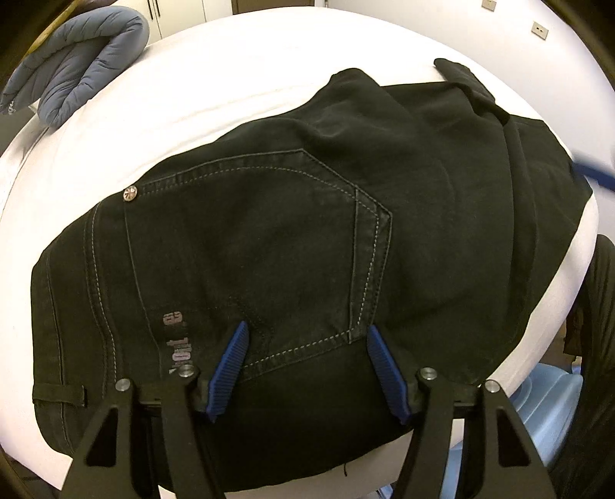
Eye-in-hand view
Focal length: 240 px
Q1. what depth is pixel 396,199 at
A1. ~0.140 metres

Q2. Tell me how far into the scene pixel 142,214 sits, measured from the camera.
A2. ~0.128 metres

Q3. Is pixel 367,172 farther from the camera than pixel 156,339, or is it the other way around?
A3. pixel 367,172

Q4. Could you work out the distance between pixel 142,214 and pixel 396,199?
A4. ~0.168 metres

